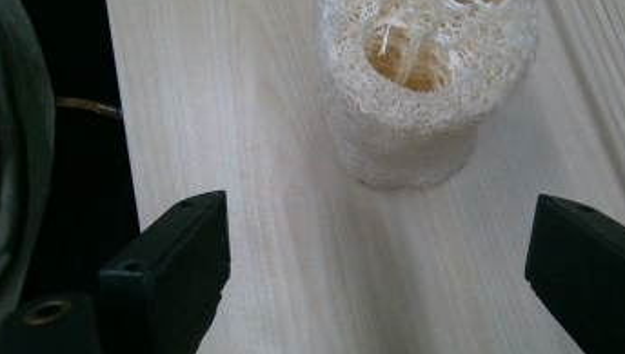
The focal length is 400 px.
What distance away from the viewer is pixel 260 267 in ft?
0.558

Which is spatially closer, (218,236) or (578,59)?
(218,236)

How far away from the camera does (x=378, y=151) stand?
0.419 feet

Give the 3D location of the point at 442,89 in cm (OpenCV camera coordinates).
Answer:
(3.2, -2.2, 9.7)

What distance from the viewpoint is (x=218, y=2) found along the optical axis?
20.0 cm

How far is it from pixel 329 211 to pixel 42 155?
23.5 centimetres

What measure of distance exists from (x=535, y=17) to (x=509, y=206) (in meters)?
0.085

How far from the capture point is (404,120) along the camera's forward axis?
0.320 feet

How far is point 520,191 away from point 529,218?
0.012 meters

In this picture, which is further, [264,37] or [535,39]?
[264,37]

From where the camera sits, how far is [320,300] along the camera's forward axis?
16.4 centimetres

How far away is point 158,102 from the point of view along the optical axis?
19.2 cm

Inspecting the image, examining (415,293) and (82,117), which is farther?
(82,117)

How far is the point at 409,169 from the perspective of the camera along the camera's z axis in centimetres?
14.3

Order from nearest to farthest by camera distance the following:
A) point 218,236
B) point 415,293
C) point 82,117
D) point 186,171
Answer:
point 218,236
point 415,293
point 186,171
point 82,117

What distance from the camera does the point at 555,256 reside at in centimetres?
8.3

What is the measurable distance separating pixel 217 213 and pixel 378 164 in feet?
0.229

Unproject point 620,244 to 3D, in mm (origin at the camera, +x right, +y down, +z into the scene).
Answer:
(56, 12, 67)

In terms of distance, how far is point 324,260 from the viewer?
0.167 meters

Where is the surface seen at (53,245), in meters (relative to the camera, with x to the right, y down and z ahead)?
(-0.176, 0.047, 0.279)

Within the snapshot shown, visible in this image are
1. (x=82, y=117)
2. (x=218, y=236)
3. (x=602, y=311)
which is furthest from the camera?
(x=82, y=117)

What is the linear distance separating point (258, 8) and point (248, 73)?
3.5cm

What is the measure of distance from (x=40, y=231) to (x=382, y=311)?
24.6cm
